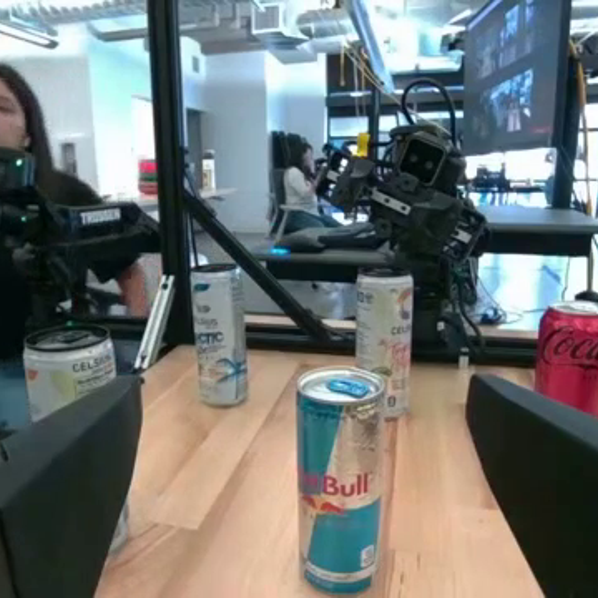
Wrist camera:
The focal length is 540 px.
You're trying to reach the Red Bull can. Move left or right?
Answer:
right
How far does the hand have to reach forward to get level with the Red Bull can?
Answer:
161mm
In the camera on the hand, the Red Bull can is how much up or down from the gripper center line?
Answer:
down 151mm
